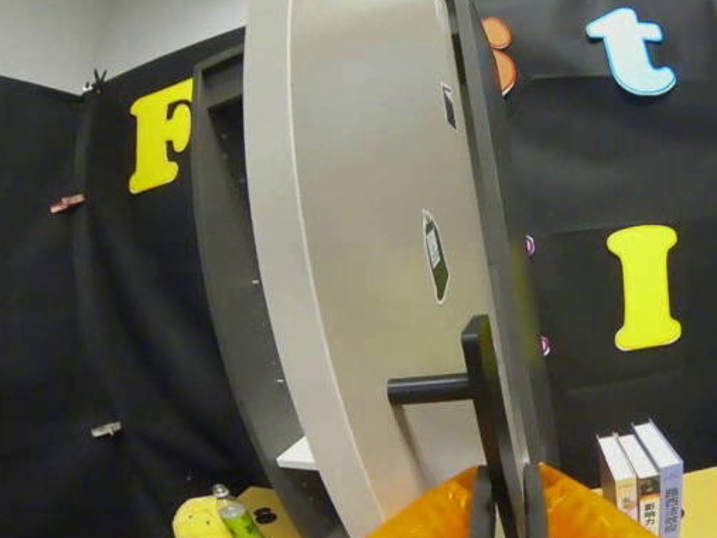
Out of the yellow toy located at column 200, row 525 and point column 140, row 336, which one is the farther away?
Point column 140, row 336.

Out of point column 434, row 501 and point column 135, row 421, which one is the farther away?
Point column 135, row 421.

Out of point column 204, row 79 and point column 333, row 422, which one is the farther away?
Point column 204, row 79.

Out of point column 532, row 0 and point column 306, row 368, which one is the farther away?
Point column 532, row 0.

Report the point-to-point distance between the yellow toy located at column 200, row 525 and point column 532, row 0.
Approximately 1432 mm.

